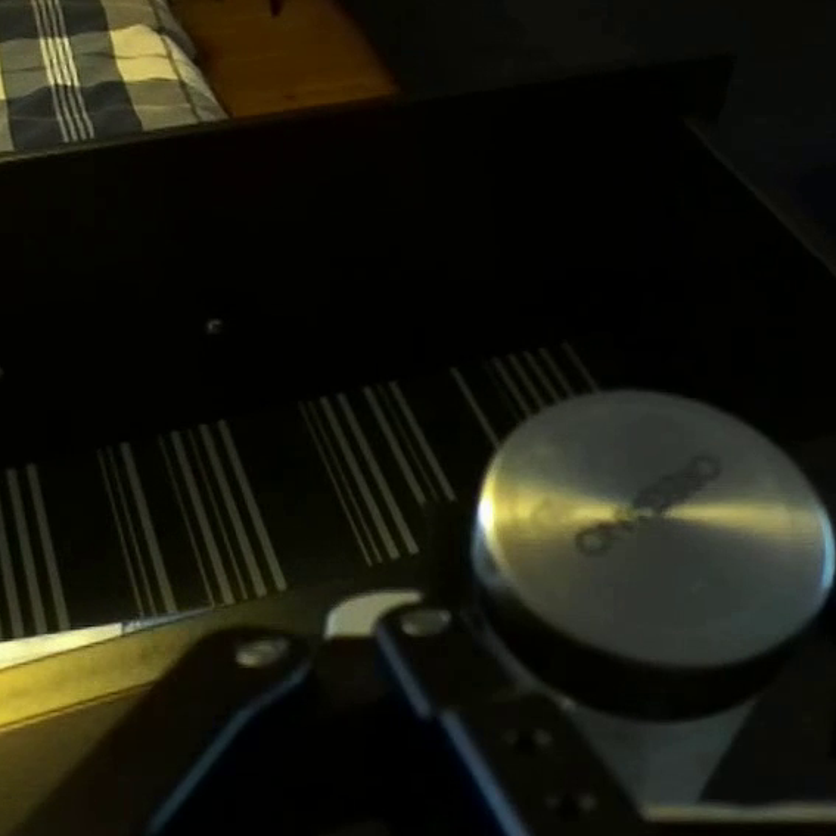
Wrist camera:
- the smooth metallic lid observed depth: 13.1 centimetres.
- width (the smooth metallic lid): 4.3 centimetres.
